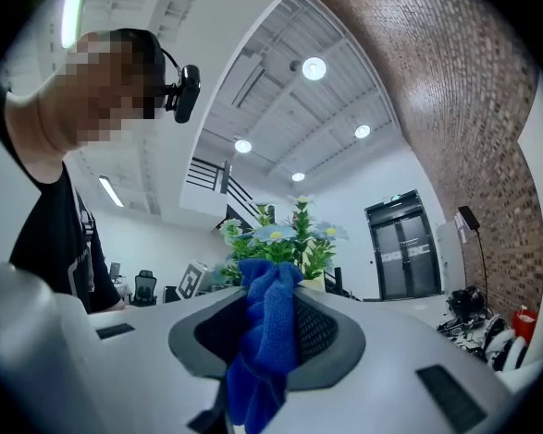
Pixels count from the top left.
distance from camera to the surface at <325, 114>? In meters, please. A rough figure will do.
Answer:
4.1 meters
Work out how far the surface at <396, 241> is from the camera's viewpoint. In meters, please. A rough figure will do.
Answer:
3.6 meters
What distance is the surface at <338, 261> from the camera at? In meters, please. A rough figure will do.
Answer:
4.9 meters
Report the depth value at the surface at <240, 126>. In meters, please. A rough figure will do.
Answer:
4.5 meters
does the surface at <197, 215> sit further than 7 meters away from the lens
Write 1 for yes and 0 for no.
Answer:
0
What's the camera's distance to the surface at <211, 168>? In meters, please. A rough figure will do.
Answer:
3.8 meters
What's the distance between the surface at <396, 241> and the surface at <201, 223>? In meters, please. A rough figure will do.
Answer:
6.0 meters
